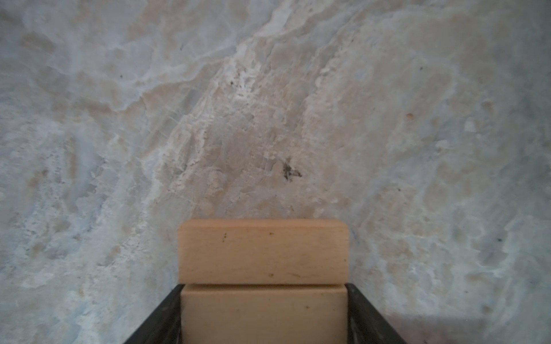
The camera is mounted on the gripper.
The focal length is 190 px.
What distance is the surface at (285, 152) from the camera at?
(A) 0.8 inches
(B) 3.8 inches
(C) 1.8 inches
B
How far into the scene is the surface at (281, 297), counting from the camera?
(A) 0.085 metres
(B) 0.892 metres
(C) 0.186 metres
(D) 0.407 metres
A
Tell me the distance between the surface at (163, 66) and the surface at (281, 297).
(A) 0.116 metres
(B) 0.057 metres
A
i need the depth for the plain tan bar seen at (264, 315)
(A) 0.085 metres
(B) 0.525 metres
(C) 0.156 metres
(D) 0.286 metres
A
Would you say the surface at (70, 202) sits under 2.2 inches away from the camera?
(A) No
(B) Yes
A
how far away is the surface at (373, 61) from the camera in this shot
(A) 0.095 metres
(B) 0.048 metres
A
